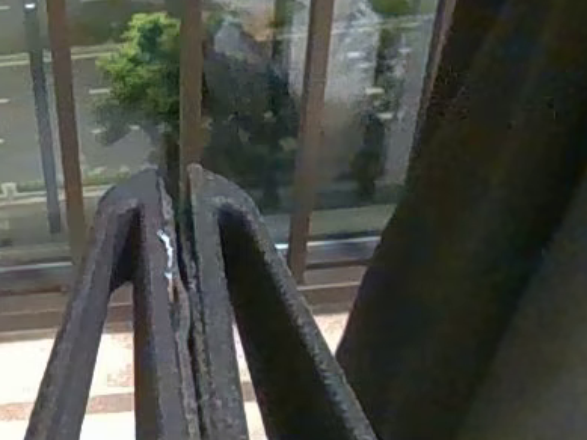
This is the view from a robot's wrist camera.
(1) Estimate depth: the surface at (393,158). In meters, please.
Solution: approx. 1.14 meters
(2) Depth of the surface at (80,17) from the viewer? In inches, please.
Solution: approx. 36 inches
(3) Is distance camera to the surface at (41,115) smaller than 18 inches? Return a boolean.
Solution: false
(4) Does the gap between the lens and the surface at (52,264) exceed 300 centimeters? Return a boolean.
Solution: false
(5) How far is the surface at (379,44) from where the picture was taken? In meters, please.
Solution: approx. 1.03 meters
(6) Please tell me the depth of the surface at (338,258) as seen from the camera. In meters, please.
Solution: approx. 1.21 meters
